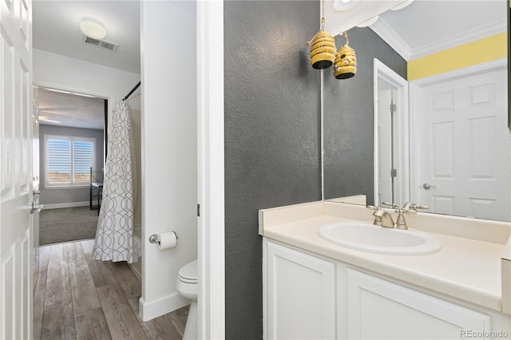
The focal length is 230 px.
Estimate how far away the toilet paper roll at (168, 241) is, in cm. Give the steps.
Endpoints: (158, 239), (177, 239)
Physical size ≈ 14.3 cm
Size in the image = 177 − 158 = 19 px
Distance = focal length × physical size ÷ size in the image = 230 × 14.3 ÷ 19 = 173.1 cm
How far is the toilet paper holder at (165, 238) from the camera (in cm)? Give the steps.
Endpoints: (148, 241), (178, 237)
Physical size ≈ 22.5 cm
Size in the image = √((178 − 148)² + (241 − 237)²) = 30 px
Distance = focal length × physical size ÷ size in the image = 230 × 22.5 ÷ 30 = 172.5 cm
